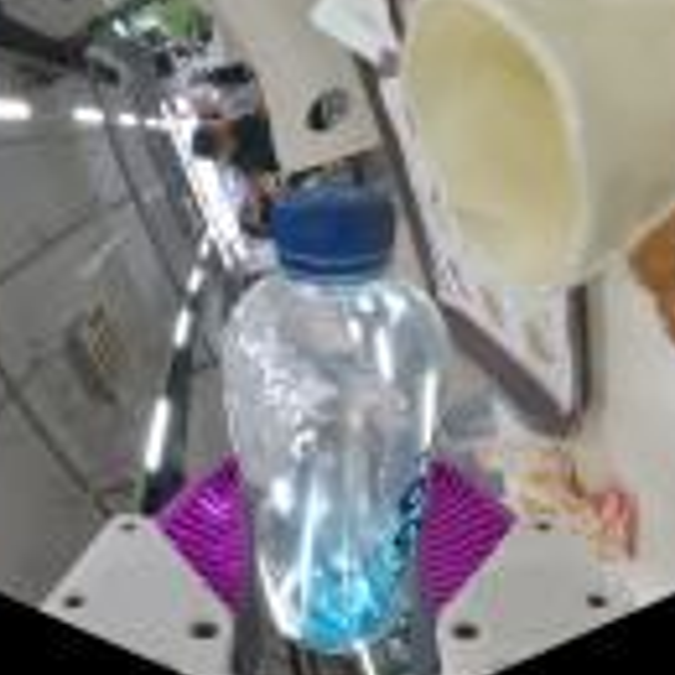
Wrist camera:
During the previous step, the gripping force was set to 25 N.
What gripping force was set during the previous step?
The gripping force was set to 25 N.
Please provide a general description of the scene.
A gripper with purple ribbed fingers is positioned around a clear plastic bottle in an indoor space. A pale cup, a tray lined with printed paper and a colourful wrapper are on the right. People and bright ceiling lights are visible in the background on the left.
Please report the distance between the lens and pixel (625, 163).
78 millimeters
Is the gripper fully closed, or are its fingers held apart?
The purple fingers are held apart, with a plastic bottle between them.
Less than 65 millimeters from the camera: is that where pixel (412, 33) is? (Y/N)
N
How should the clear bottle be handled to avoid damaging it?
It should be gripped gently but securely around its sides, because its thin plastic could be crushed by excessive force.
